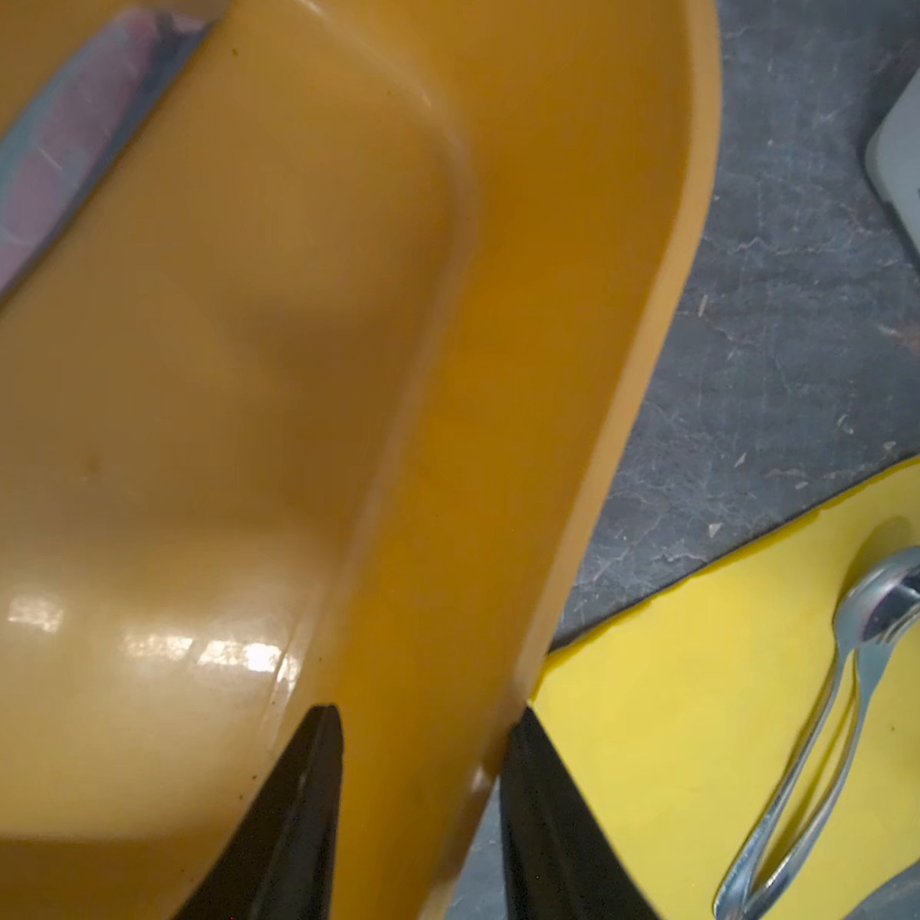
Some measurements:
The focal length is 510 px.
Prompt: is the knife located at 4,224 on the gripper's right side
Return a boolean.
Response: False

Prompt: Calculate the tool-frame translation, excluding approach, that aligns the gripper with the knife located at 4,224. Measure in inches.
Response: 3.2 inches left, then 3.1 inches up

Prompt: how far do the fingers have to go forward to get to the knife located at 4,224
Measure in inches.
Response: 1.9 inches

